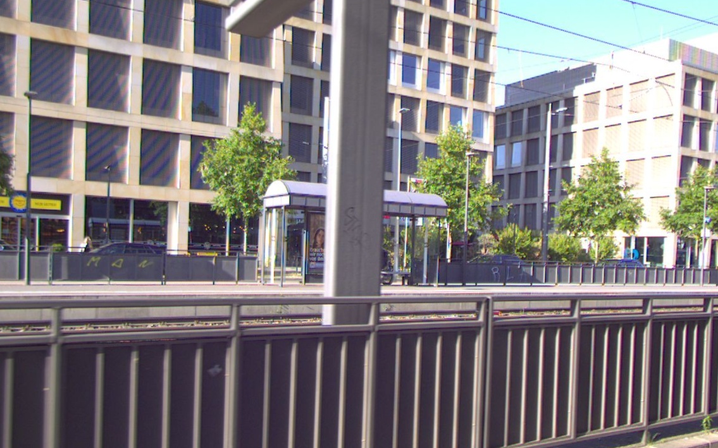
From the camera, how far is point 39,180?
3149cm

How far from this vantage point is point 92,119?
109ft

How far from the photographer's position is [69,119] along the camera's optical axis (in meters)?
32.5

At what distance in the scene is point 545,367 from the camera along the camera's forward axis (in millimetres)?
3588

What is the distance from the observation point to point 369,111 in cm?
312

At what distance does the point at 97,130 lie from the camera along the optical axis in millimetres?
33462

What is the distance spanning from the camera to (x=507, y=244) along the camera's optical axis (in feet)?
159

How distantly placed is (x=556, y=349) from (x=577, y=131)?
230ft

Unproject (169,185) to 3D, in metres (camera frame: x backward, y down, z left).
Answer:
(-34.98, -2.07, 10.68)

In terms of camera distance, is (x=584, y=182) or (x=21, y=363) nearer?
(x=21, y=363)

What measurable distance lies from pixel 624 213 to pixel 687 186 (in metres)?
10.8

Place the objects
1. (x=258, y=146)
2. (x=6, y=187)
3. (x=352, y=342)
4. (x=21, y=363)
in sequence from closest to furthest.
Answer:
(x=352, y=342) → (x=21, y=363) → (x=6, y=187) → (x=258, y=146)

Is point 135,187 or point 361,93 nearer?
point 361,93

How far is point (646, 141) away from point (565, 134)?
10.3m

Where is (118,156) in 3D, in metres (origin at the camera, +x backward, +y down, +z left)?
(-33.94, -3.52, 13.12)

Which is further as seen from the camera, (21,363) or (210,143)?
(210,143)

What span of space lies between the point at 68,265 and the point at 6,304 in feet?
49.9

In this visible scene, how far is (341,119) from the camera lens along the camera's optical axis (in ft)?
10.1

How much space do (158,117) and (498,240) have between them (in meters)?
26.7

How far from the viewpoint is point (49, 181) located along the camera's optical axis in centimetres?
3184

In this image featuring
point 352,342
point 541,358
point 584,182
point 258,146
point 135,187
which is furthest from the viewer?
point 584,182

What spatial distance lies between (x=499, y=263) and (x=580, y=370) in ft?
67.0

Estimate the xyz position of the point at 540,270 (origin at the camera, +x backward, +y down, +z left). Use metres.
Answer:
(-25.03, 1.79, -7.27)
